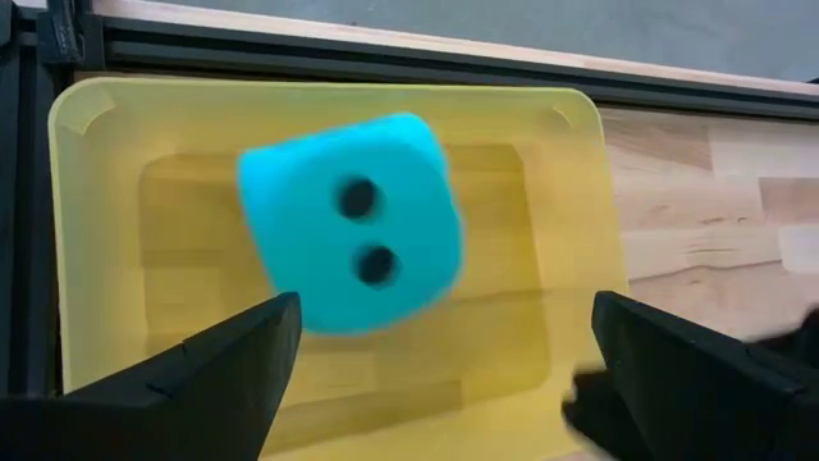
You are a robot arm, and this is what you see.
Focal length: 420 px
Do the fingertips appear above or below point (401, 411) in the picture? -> The fingertips appear above point (401, 411) in the picture.
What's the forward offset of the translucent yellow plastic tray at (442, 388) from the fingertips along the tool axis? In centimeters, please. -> Looks like 10.9 centimeters.
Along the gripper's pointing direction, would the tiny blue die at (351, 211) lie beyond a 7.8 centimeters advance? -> Nope.
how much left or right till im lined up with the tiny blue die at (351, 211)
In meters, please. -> Looks like 0.035 meters left.
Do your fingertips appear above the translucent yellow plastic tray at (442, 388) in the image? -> Yep.
